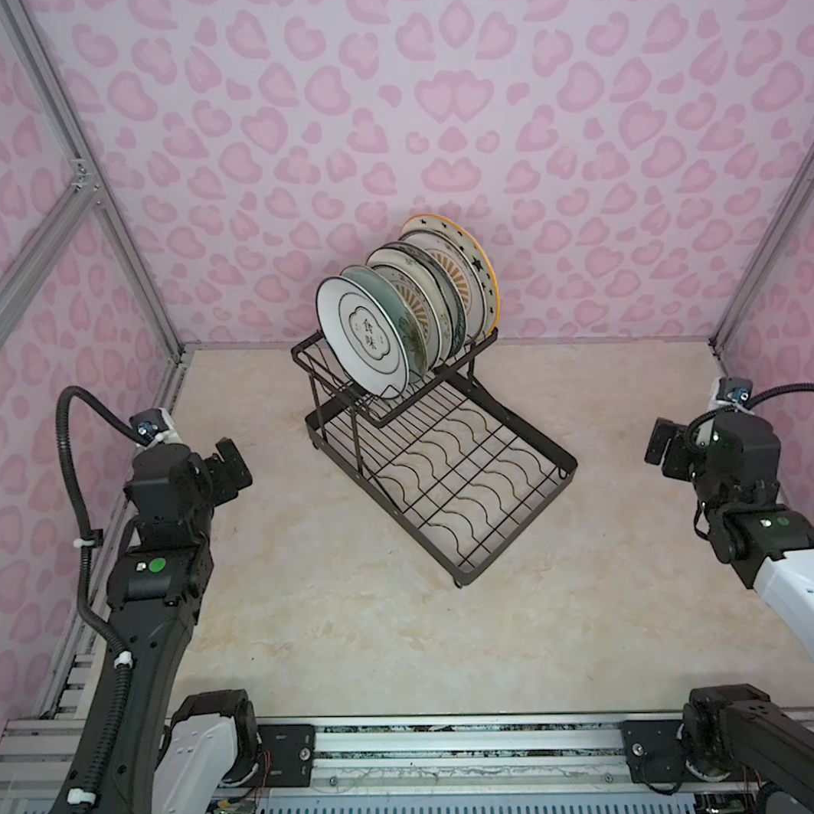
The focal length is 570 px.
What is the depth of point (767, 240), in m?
1.060
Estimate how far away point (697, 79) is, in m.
0.866
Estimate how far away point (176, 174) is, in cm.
96.9
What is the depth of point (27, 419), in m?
0.839
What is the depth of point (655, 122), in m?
0.919
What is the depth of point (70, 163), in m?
0.914
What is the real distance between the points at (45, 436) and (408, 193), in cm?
70.4
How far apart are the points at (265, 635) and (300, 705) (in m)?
0.114
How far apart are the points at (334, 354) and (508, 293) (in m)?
0.442
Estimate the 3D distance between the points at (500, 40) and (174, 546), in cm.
80.8
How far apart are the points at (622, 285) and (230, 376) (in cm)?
82.5
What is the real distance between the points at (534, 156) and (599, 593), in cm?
71.7
